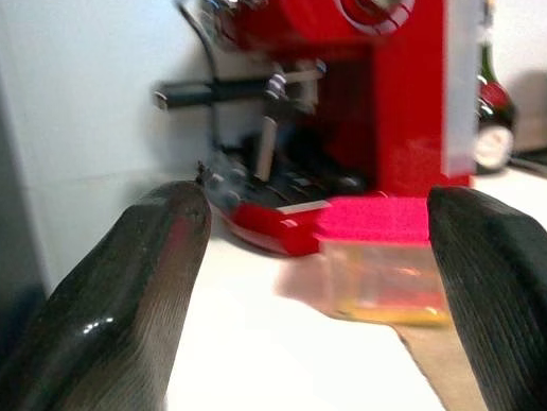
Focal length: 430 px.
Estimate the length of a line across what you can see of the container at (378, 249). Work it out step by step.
Real span ~ 9.2 cm
Opposite edges: (371, 196), (389, 324)
Span in pixels = sqrt((389 - 371)**2 + (324 - 196)**2) = 129 px
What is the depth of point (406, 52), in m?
0.389
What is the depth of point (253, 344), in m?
0.280
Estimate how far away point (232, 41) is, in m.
0.415
